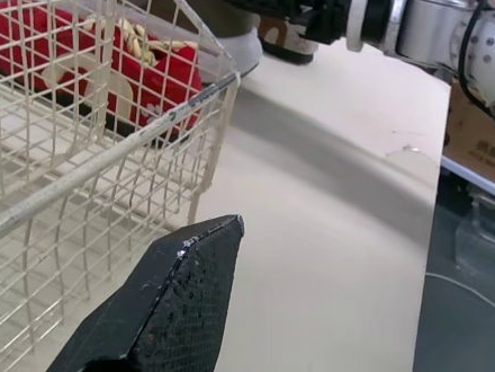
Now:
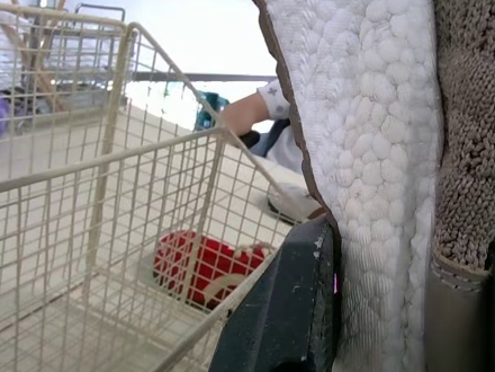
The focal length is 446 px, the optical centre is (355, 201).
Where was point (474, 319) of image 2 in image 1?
out of view
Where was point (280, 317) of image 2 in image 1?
on the gripper
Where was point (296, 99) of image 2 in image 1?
moved
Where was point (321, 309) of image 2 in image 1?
on the gripper
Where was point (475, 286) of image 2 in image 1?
out of view
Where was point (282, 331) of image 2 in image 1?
on the gripper
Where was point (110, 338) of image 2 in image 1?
out of view
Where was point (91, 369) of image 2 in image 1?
out of view
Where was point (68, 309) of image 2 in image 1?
out of view
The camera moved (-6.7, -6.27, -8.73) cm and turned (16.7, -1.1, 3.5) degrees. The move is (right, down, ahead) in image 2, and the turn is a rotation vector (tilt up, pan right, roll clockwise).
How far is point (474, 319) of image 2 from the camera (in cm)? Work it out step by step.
Match in image 1: out of view, so can't triangulate
Depth ≈ 7.3 cm
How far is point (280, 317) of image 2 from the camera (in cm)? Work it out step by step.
Match in image 1: it moves with the camera, so can't triangulate
Depth ≈ 6.5 cm
